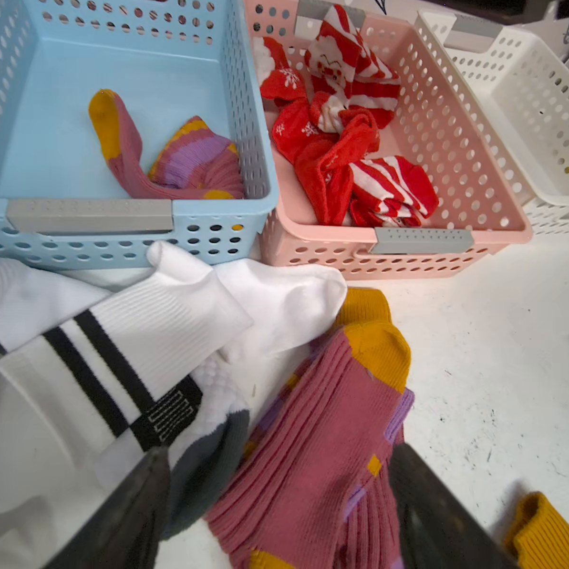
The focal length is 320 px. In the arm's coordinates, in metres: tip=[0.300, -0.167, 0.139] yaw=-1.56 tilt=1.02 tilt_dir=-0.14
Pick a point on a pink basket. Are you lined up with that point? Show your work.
Pink basket: at (319, 236)
Where the gripper would land, going straight down: (232, 468)
Gap right in the picture: about 0.038 m
Gap up in the picture: about 0.118 m
Picture right, in the arm's axes = (cos(yaw), sin(yaw)) = (cos(-1.56), sin(-1.56)) = (0.011, -1.000)
Picture up, in the arm's axes = (-sin(yaw), cos(yaw)) = (1.000, 0.011)
Move = gap right * picture right + gap up * picture up = 0.038 * (0.011, -1.000) + 0.118 * (1.000, 0.011) = (0.118, -0.037) m
Goal = tip + move = (0.300, -0.167) + (0.118, -0.037) = (0.418, -0.204) m
Length of the move = sqrt(0.118^2 + (-0.037)^2) = 0.124 m
Lined up (within 0.02 m)? 0.124 >= 0.02, so no
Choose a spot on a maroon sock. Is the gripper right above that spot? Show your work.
Maroon sock: at (319, 431)
Where the gripper would land, going straight down: (232, 468)
Gap right in the picture: about 0.054 m
Gap up in the picture: about 0.020 m
Picture right, in the arm's axes = (cos(yaw), sin(yaw)) = (cos(-1.56), sin(-1.56)) = (0.011, -1.000)
Picture up, in the arm's axes = (-sin(yaw), cos(yaw)) = (1.000, 0.011)
Move = gap right * picture right + gap up * picture up = 0.054 * (0.011, -1.000) + 0.020 * (1.000, 0.011) = (0.021, -0.054) m
Goal = tip + move = (0.300, -0.167) + (0.021, -0.054) = (0.321, -0.221) m
Length of the move = sqrt(0.021^2 + (-0.054)^2) = 0.058 m
Lined up (within 0.02 m)? 0.058 >= 0.02, so no
